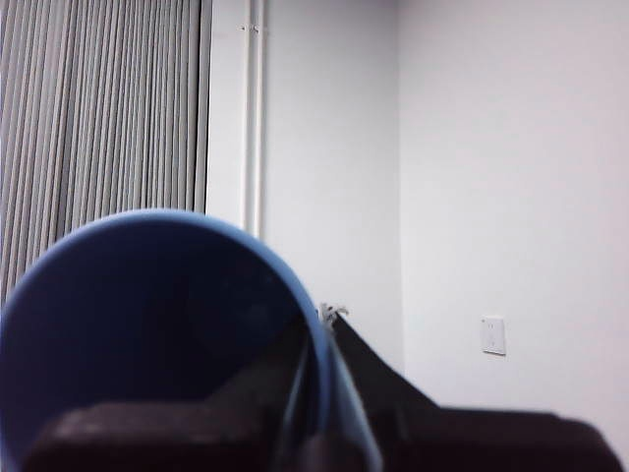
Query: Keeping the wall socket at column 493, row 335 where it is, which way must the dark blue cup at column 148, row 325 be moved to reach it, right or left?
Result: right
Query: Depth check: is the dark blue cup at column 148, row 325 closer to or farther from the camera than the wall socket at column 493, row 335 is? Answer closer or farther.
Result: closer
